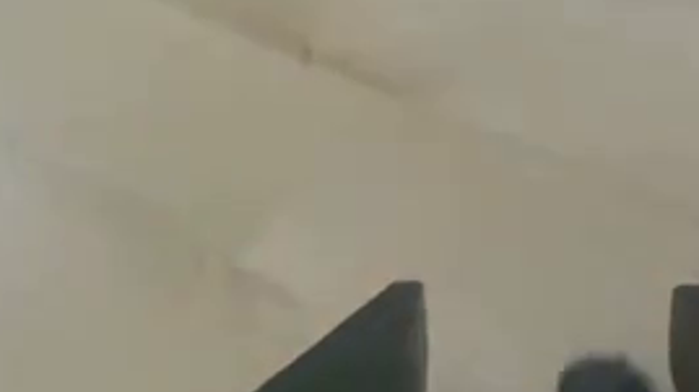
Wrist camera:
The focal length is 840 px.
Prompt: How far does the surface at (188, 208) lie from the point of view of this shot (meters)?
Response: roughly 0.179 meters

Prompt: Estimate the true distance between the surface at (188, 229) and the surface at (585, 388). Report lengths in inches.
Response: roughly 3.4 inches

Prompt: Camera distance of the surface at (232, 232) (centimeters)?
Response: roughly 17.1 centimeters

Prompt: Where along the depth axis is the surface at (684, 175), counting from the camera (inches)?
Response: roughly 5.6 inches

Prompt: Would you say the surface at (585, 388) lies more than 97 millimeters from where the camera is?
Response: yes

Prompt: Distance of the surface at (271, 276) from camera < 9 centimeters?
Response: no

